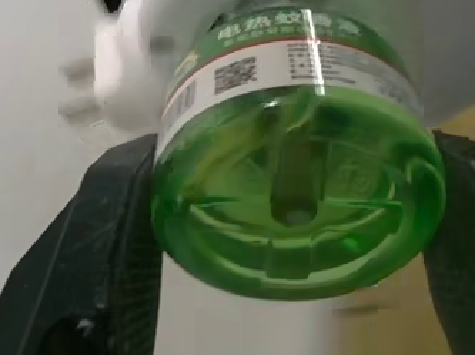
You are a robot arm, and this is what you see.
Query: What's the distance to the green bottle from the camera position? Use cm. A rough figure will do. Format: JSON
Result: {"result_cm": 8}
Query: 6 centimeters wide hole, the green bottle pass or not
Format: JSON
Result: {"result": true}
